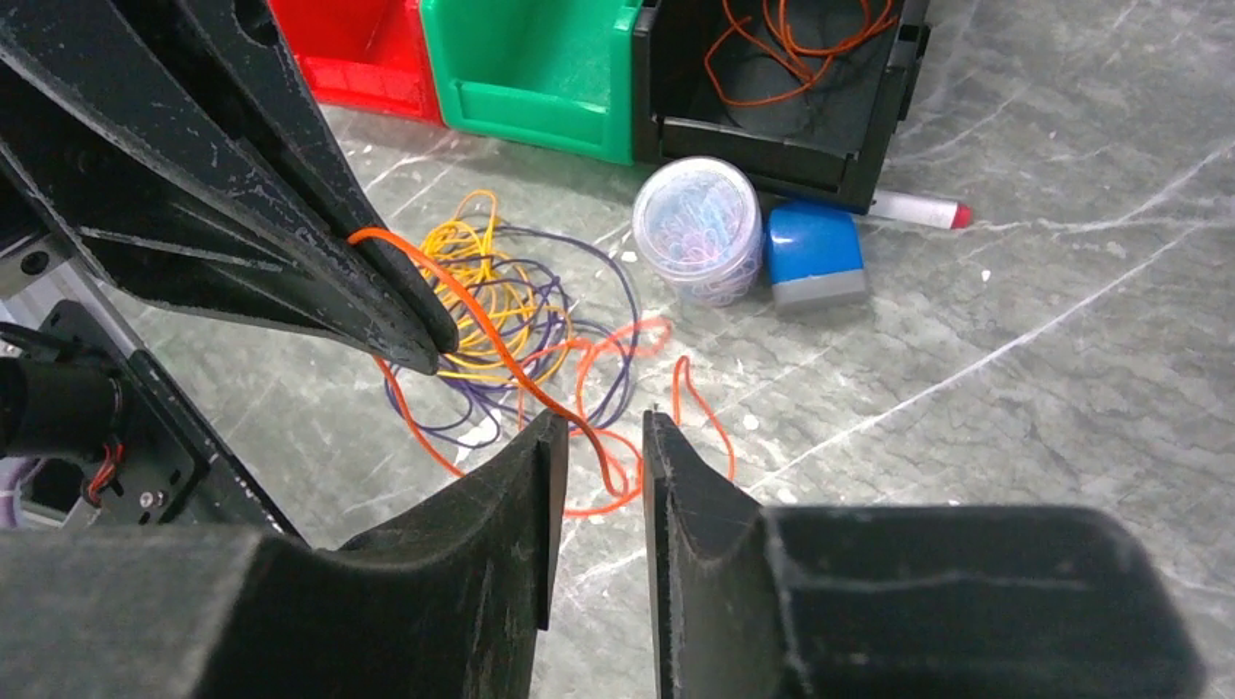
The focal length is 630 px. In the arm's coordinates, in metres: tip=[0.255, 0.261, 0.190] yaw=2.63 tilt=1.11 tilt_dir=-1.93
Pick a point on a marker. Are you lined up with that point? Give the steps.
Marker: at (902, 207)
Spot straight below the gripper: (721, 457)
Error right in the picture ≈ 0.093 m
Error up in the picture ≈ 0.118 m
Picture right, in the arm's axes = (cos(yaw), sin(yaw)) = (cos(2.63), sin(2.63)) = (-0.872, 0.490)
Picture up, in the arm's axes = (-sin(yaw), cos(yaw)) = (-0.490, -0.872)
Move = error right × picture right + error up × picture up = 0.093 × (-0.872, 0.490) + 0.118 × (-0.490, -0.872) = (-0.139, -0.057) m
Target = tip + move = (0.255, 0.261) + (-0.139, -0.057) = (0.116, 0.204) m
Distance to move = √((-0.139)² + (-0.057)²) = 0.150 m
Lined up (within 0.02 m)? 0.150 ≥ 0.02, so no
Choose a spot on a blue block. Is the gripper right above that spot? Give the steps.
Blue block: at (811, 261)
Spot straight below the gripper: (721, 457)
Error right in the picture ≈ 0.050 m
Error up in the picture ≈ 0.090 m
Picture right, in the arm's axes = (cos(yaw), sin(yaw)) = (cos(2.63), sin(2.63)) = (-0.872, 0.490)
Picture up, in the arm's axes = (-sin(yaw), cos(yaw)) = (-0.490, -0.872)
Move = error right × picture right + error up × picture up = 0.050 × (-0.872, 0.490) + 0.090 × (-0.490, -0.872) = (-0.088, -0.054) m
Target = tip + move = (0.255, 0.261) + (-0.088, -0.054) = (0.167, 0.207) m
Distance to move = √((-0.088)² + (-0.054)²) = 0.103 m
Lined up (within 0.02 m)? 0.103 ≥ 0.02, so no
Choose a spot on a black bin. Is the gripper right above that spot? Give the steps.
Black bin: at (816, 149)
Spot straight below the gripper: (721, 457)
Error right in the picture ≈ 0.055 m
Error up in the picture ≈ 0.135 m
Picture right, in the arm's axes = (cos(yaw), sin(yaw)) = (cos(2.63), sin(2.63)) = (-0.872, 0.490)
Picture up, in the arm's axes = (-sin(yaw), cos(yaw)) = (-0.490, -0.872)
Move = error right × picture right + error up × picture up = 0.055 × (-0.872, 0.490) + 0.135 × (-0.490, -0.872) = (-0.114, -0.091) m
Target = tip + move = (0.255, 0.261) + (-0.114, -0.091) = (0.141, 0.170) m
Distance to move = √((-0.114)² + (-0.091)²) = 0.146 m
Lined up (within 0.02 m)? 0.146 ≥ 0.02, so no
